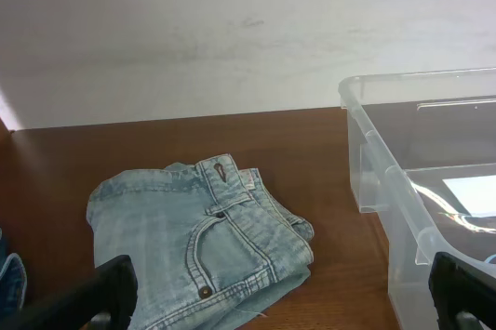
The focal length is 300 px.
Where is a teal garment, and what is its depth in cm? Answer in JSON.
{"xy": [193, 217], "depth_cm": 31.6}
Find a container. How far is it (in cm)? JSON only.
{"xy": [465, 135], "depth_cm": 38.0}
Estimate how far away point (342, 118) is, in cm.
57.1
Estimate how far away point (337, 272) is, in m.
0.291
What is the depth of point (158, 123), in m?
0.607
